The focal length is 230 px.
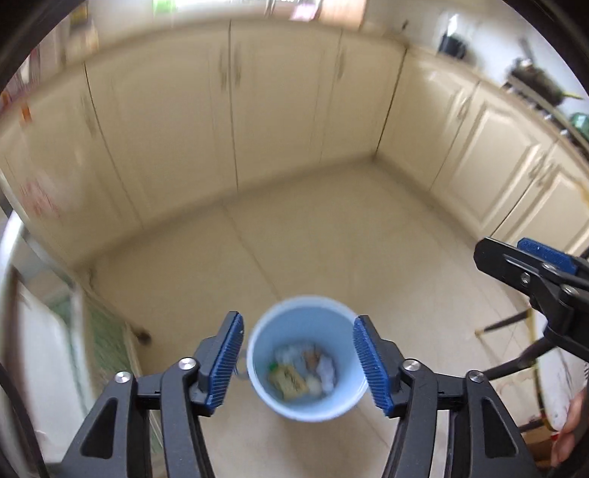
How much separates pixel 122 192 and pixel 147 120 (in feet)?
0.915

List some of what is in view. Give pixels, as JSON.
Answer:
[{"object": "light blue trash bin", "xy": [307, 356]}]

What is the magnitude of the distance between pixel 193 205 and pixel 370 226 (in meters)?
0.823

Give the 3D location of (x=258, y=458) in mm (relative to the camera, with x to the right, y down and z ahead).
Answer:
(-118, 675, 500)

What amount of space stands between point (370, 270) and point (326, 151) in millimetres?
619

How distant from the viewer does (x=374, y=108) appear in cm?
107.3

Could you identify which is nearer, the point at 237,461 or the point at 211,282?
the point at 237,461

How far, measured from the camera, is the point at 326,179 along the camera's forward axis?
4.329ft

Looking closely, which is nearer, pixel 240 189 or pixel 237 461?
pixel 237 461

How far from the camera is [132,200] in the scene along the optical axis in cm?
74.4

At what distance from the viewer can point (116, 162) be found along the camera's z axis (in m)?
0.606

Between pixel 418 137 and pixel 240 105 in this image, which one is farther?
pixel 418 137

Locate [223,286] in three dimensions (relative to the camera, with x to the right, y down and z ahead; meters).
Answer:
(-0.278, 0.181, 0.889)

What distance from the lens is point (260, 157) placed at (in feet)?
3.169

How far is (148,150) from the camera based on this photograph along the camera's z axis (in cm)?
66.2

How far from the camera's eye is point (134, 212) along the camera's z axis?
2.555ft

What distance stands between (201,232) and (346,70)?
38.29 inches

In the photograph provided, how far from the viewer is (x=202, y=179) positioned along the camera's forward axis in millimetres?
880
